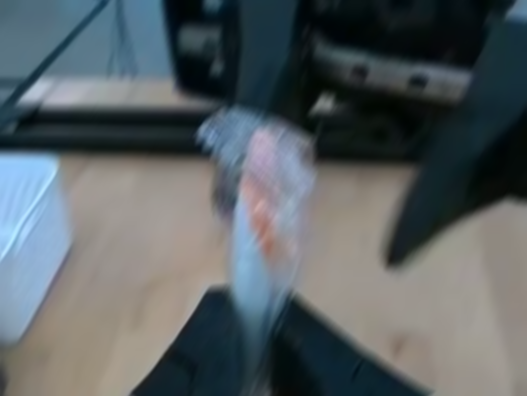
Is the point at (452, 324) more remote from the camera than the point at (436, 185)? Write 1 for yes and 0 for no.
1
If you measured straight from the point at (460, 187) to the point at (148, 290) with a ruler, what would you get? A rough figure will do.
The Euclidean distance from the point at (460, 187) to the point at (148, 290) measures 34 centimeters.
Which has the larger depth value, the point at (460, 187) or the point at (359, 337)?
Of the point at (460, 187) and the point at (359, 337), the camera is farther from the point at (359, 337).
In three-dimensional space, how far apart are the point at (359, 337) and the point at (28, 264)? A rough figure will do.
The distance of the point at (359, 337) from the point at (28, 264) is about 26 centimeters.
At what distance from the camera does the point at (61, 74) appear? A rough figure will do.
From the viewpoint of this photo, the point at (61, 74) is 267 centimeters away.
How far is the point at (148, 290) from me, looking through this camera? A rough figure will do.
From the viewpoint of this photo, the point at (148, 290) is 43 centimeters away.
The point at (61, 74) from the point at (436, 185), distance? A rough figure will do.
The distance separating the point at (61, 74) and the point at (436, 185) is roughly 285 centimeters.
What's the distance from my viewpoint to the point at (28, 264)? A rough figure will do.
The camera is separated from the point at (28, 264) by 39 centimeters.
